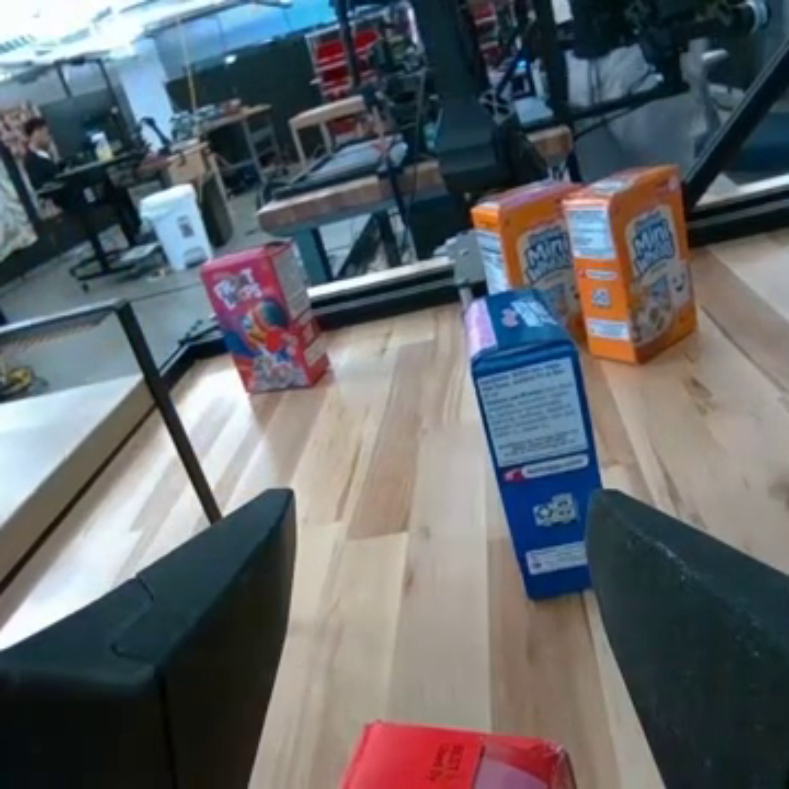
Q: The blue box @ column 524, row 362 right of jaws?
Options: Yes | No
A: Yes
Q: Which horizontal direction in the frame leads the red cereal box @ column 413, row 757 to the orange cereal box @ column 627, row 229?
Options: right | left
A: right
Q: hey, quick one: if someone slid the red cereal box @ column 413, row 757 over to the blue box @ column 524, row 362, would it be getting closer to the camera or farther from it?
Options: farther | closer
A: farther
